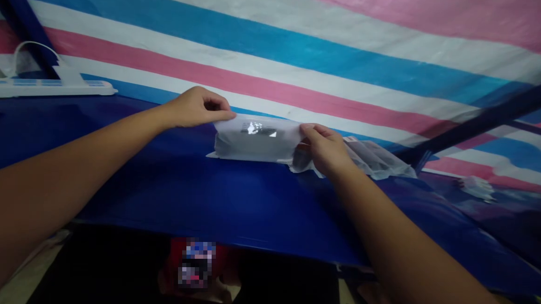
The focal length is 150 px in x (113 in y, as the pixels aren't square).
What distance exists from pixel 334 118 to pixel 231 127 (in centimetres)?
38.8

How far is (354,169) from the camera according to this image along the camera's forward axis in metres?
0.270

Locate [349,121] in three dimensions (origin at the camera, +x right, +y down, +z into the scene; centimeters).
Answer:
(24.1, -13.0, 53.5)

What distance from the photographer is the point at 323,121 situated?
0.518m

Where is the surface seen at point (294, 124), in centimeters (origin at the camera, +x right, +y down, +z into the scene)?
(4.4, -7.2, 30.1)

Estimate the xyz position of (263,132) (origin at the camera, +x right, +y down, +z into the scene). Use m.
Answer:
(-0.014, -0.047, 0.274)

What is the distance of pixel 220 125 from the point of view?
24.5 centimetres

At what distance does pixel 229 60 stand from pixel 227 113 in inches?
10.13

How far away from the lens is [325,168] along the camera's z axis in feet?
0.938

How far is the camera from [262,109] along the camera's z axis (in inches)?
18.30

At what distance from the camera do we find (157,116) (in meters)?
0.165

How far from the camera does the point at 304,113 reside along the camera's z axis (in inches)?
19.47

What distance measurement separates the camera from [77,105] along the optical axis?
26.9 cm

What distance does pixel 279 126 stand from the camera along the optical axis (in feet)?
0.948
